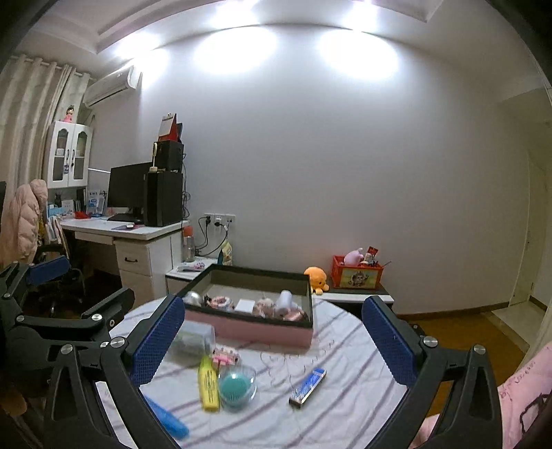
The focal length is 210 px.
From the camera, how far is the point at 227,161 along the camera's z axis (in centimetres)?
142.9

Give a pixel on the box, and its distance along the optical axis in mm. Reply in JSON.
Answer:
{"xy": [255, 330], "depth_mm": 349}

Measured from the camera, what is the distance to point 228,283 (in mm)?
573

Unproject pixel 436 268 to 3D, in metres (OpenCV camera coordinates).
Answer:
(1.386, 0.270, 1.383)

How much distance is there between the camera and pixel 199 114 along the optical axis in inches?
54.33

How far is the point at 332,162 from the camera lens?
1.350m

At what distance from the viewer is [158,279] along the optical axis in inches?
45.72

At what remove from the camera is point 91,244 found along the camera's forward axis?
1791 millimetres

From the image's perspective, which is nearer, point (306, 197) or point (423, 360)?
point (423, 360)

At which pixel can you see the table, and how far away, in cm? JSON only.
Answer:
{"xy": [345, 408], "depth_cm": 20.4}

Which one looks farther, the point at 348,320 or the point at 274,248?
the point at 274,248

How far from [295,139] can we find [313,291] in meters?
1.007

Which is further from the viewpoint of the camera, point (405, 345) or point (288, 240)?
point (288, 240)

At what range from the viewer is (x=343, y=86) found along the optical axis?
122.1cm

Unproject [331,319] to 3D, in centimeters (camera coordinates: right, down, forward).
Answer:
(13.3, 18.3, 43.5)

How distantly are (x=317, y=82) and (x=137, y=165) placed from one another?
1507mm

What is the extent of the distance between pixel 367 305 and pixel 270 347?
296mm

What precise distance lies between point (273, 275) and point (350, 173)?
43.01 inches

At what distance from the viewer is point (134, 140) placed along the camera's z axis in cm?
148.3
